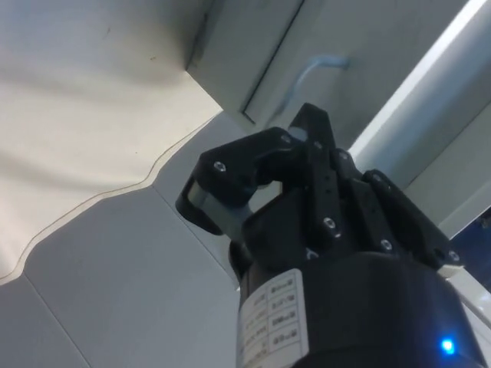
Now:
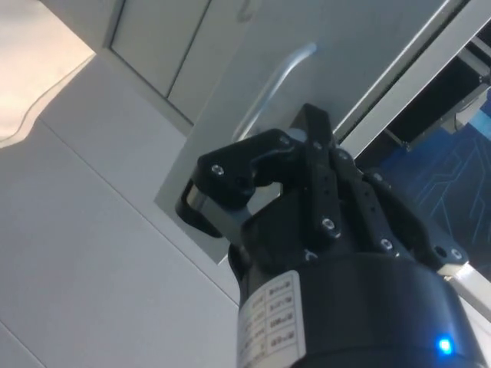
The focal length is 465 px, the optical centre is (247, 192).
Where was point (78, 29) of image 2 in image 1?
[218, 96]
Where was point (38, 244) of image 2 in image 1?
[125, 285]
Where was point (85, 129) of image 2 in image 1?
[177, 182]
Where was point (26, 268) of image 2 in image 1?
[112, 307]
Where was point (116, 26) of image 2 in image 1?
[253, 94]
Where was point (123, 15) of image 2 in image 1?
[260, 86]
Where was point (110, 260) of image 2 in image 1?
[188, 307]
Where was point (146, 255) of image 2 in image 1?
[222, 306]
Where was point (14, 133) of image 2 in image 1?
[143, 180]
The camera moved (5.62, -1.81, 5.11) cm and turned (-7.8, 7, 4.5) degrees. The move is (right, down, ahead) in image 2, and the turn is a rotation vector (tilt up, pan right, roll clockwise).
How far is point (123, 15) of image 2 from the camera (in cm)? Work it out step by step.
Same point in image 1: (260, 86)
Lens distortion: small
Without the rotation = (260, 86) rotated by (7.8, -7, -4.5) degrees = (191, 18)
Disparity in x = 191 − 123 = 68 px
Pixels from centre = 191 − 247 = -56 px
Depth = (focal length × move right − pixels from centre × move ahead) ÷ disparity = (465 × 5.62 − (-56) × 5.11) ÷ 68 = (2613.3 − (-286.16)) ÷ 68 = 2899.46 ÷ 68 = 42.6 cm
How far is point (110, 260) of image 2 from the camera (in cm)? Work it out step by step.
Same point in image 1: (188, 307)
Lens distortion: small
Without the rotation = (188, 307) rotated by (7.8, -7, -4.5) degrees = (138, 250)
Disparity in x = 138 − 110 = 28 px
Pixels from centre = 138 − 247 = -109 px
Depth = (focal length × move right − pixels from centre × move ahead) ÷ disparity = (465 × 5.62 − (-109) × 5.11) ÷ 28 = (2613.3 − (-556.99)) ÷ 28 = 3170.29 ÷ 28 = 113.2 cm
